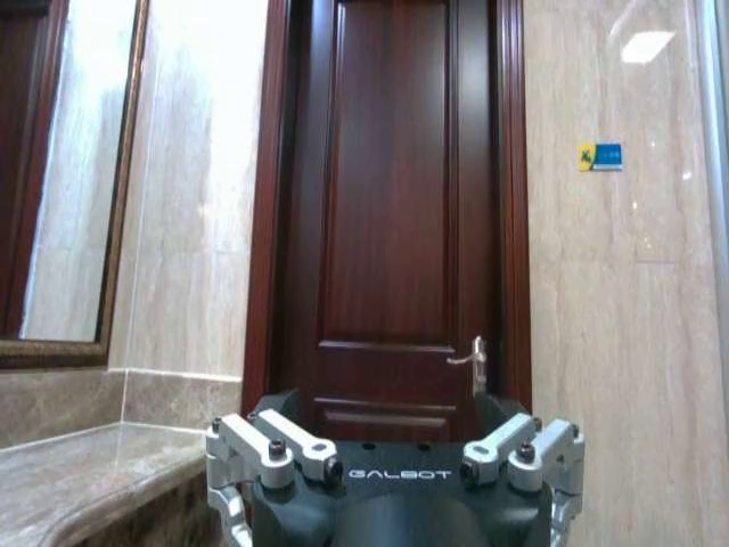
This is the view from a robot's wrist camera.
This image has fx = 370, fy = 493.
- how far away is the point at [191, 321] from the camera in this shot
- About 45.5 in
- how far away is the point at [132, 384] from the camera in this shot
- About 44.4 in
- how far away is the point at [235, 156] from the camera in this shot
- About 47.9 in
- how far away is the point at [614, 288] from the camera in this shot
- About 41.7 in
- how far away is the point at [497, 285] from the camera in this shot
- About 45.1 in
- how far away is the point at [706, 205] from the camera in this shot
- About 42.0 in
